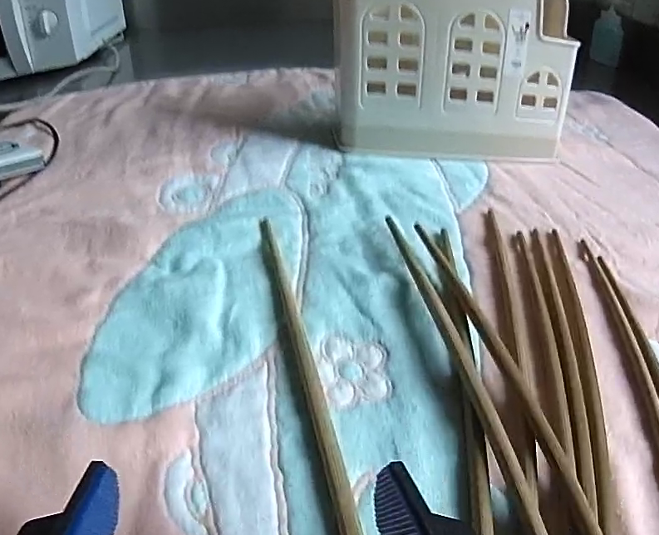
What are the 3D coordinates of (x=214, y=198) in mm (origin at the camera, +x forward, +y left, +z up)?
(328, 74, 46)

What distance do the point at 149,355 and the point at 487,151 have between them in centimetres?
30.5

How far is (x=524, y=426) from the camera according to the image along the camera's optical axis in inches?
7.57

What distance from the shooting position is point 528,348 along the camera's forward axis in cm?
23.4

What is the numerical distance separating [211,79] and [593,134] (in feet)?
1.403

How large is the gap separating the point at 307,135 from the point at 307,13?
74.9 centimetres

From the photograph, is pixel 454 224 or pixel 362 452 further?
pixel 454 224

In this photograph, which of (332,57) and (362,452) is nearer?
(362,452)

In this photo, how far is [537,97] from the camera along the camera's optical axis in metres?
0.373

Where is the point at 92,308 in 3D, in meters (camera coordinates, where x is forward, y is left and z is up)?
(0.240, 0.119, -0.019)

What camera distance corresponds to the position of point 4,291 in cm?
24.7

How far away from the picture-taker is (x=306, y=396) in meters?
0.203

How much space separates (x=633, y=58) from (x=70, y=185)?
3.724ft

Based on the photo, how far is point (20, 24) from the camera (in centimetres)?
63.2

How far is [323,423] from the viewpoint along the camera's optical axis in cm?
18.9

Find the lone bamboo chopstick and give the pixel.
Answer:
[322, 432]

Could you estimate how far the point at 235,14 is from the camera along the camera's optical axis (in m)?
1.004

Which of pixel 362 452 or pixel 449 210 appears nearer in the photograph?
pixel 362 452
